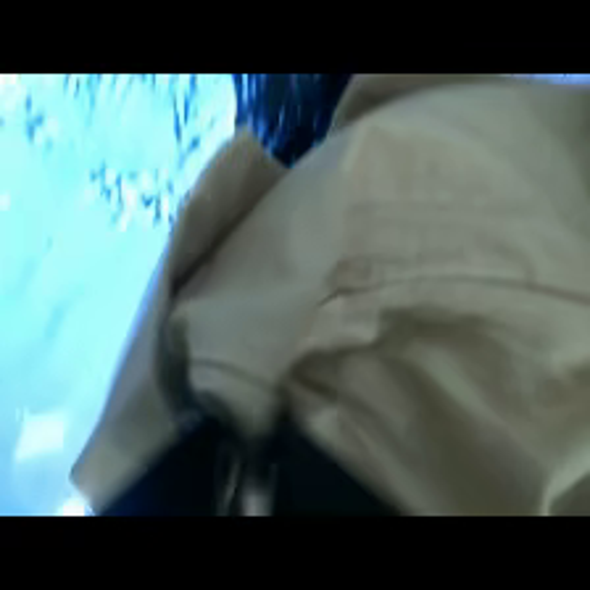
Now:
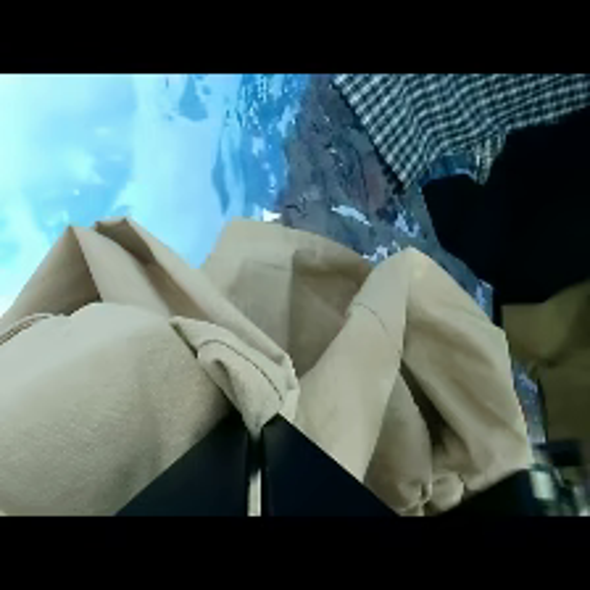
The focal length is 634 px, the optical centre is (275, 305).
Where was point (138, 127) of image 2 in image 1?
out of view
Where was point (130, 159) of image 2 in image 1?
out of view
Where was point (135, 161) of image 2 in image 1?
out of view
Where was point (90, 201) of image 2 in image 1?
out of view
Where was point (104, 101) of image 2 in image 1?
out of view
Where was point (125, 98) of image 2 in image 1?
out of view
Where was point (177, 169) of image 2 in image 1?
out of view
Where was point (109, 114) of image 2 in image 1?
out of view
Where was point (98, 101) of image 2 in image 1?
out of view
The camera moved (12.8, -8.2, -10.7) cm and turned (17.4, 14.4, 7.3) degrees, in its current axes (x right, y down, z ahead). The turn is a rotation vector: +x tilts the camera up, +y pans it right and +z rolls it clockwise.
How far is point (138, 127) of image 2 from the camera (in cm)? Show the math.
Match in image 1: out of view, so can't triangulate
Depth by eye ~ 39.5 cm
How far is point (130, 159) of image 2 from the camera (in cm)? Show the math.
Match in image 1: out of view, so can't triangulate
Depth by eye ~ 38.9 cm
